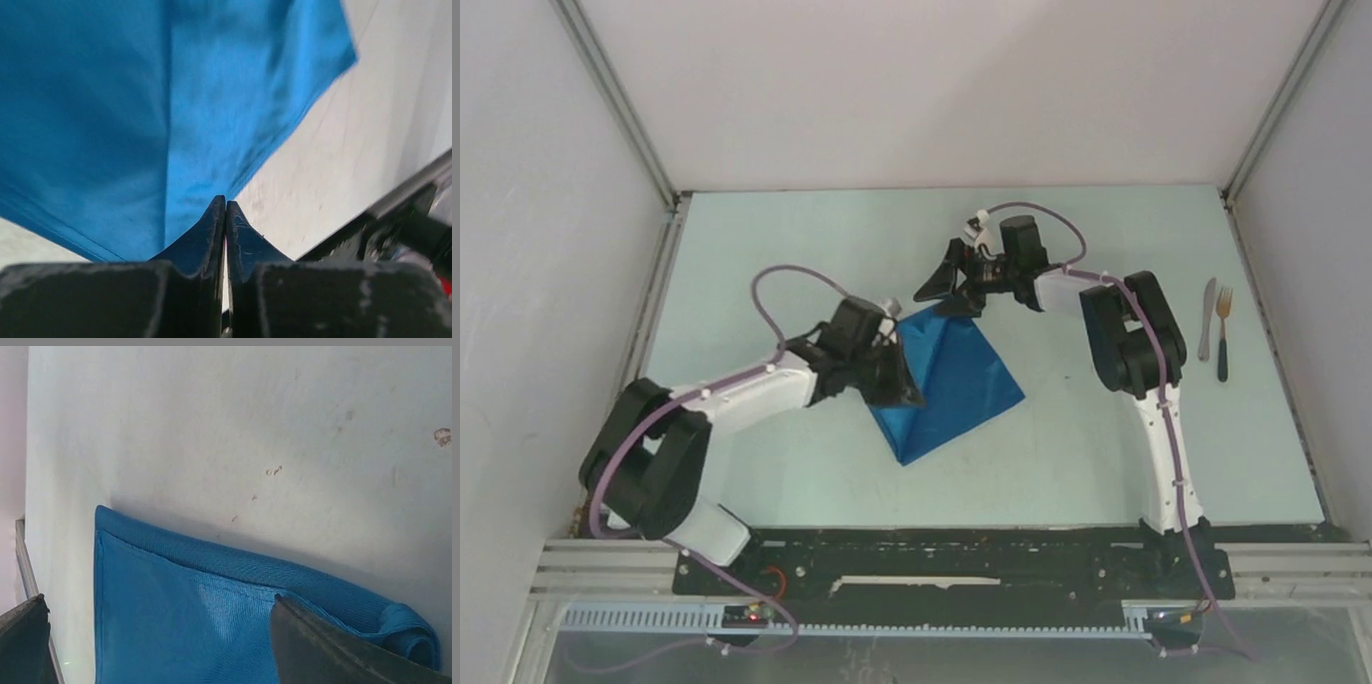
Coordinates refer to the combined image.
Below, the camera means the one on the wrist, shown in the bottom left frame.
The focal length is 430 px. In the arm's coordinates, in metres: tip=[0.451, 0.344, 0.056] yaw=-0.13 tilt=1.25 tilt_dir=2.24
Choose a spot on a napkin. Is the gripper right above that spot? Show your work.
Napkin: pixel (185, 653)
Going straight down, the gripper lands at: (248, 591)
Offset right in the image: about -0.050 m
Offset up in the image: about -0.045 m
Image right, in the arm's axes = (cos(yaw), sin(yaw)) = (cos(-0.13), sin(-0.13)) = (0.992, -0.130)
Image up, in the arm's axes = (-sin(yaw), cos(yaw)) = (0.130, 0.992)
Move = offset right * image right + offset up * image up = -0.050 * (0.992, -0.130) + (-0.045) * (0.130, 0.992) = (-0.055, -0.038) m
Goal = tip + move = (0.451, 0.344) + (-0.055, -0.038) = (0.396, 0.306) m
Distance to move = sqrt((-0.055)^2 + (-0.038)^2) = 0.067 m
Lined up (within 0.02 m)? 0.067 >= 0.02, so no
